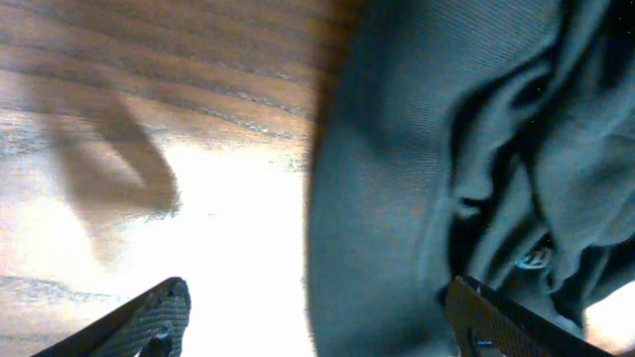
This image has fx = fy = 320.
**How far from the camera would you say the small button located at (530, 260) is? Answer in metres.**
The camera is 0.178 m from the small button located at (530, 260).

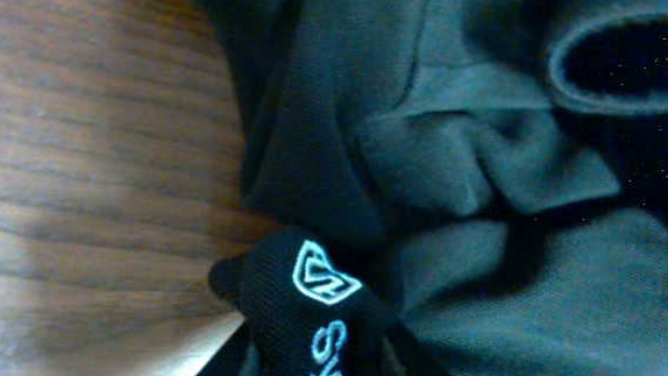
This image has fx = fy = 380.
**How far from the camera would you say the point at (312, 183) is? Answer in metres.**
The camera is 0.091 m from the point at (312, 183).

